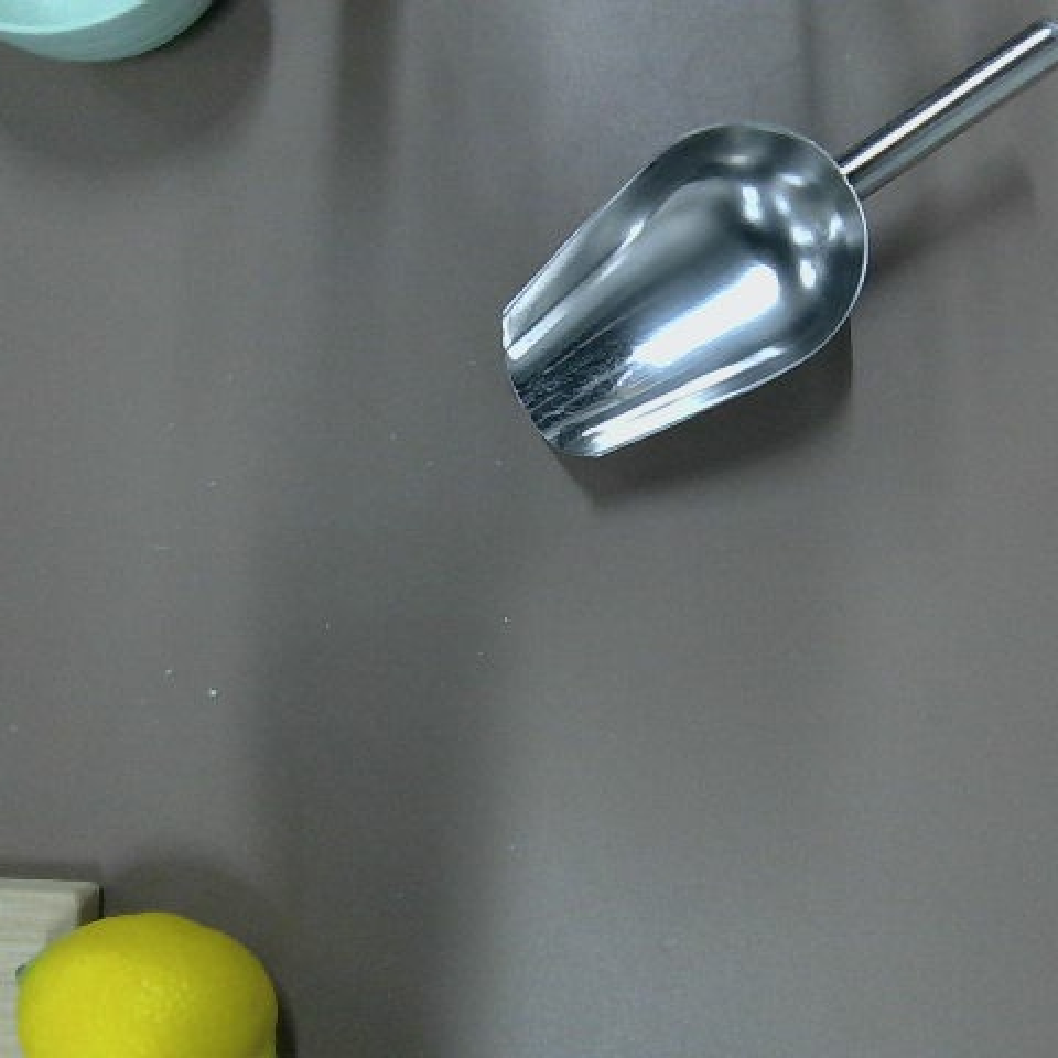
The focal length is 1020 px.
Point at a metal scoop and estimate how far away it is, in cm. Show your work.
Position in the image: (719, 265)
Edges: (721, 125), (854, 301)
Size in the image = √((854 - 721)² + (301 - 125)²) = 221 px
Actual size ≈ 8.2 cm
Depth = focal length × actual size / size in the image = 1020 × 8.2 / 221 = 37.8 cm
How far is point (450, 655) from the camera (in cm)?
39.9
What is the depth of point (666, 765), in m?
0.392
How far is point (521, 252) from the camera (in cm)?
41.9
